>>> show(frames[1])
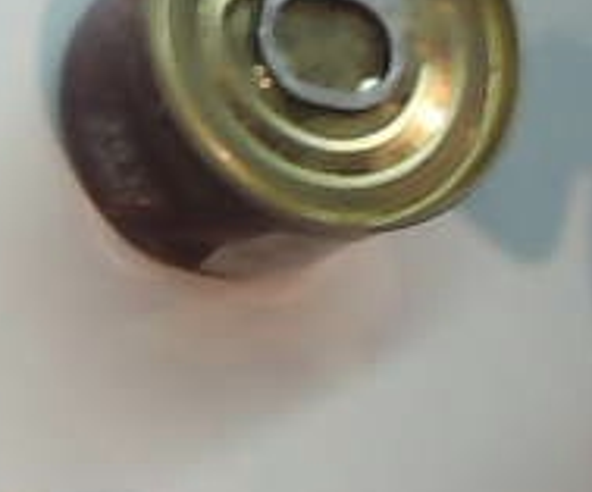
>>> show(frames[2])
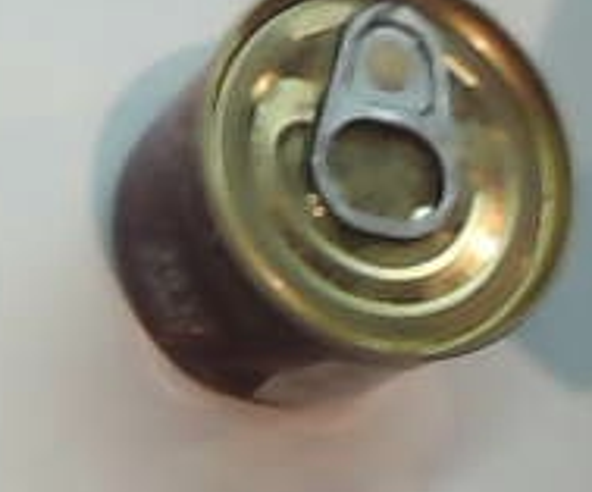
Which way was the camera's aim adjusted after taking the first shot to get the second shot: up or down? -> up
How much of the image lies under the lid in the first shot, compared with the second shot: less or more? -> more
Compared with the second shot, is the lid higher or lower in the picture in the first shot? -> higher
